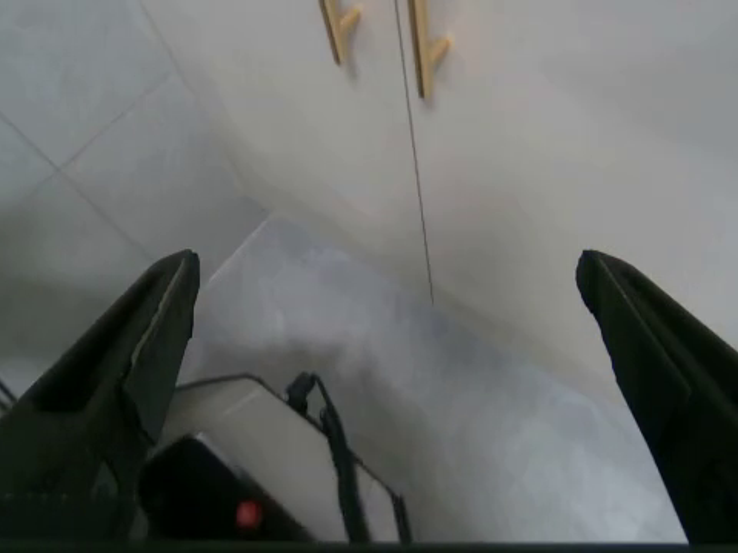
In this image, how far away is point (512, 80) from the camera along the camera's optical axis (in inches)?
12.70

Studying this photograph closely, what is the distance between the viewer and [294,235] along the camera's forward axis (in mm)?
1004

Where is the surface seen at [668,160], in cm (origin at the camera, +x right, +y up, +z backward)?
(17.4, 6.8, -29.6)

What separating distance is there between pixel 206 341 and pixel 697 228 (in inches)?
33.88

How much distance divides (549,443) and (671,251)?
1.563ft

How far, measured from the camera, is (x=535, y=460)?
73.9 cm

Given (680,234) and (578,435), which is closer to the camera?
(680,234)

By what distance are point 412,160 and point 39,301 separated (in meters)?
0.61

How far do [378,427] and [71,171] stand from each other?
593 millimetres

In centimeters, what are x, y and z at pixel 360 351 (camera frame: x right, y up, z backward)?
(-1.4, -13.1, -88.3)

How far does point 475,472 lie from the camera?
75.4 centimetres

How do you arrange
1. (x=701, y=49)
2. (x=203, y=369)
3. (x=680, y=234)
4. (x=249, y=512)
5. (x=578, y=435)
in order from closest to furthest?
(x=701, y=49)
(x=680, y=234)
(x=249, y=512)
(x=578, y=435)
(x=203, y=369)

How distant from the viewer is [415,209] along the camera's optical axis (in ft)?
1.75

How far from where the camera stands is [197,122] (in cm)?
76.8

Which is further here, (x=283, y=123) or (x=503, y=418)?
(x=503, y=418)

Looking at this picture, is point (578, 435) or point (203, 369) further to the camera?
point (203, 369)

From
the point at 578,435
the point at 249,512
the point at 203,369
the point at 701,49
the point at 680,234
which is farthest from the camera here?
the point at 203,369

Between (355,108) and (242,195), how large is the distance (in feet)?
1.70

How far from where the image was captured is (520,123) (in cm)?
34.6

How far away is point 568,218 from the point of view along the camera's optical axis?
1.285 ft

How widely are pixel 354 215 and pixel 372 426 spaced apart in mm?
369

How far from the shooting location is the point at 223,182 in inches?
34.47

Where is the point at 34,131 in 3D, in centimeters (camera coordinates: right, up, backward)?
(-41.2, 17.9, -60.7)
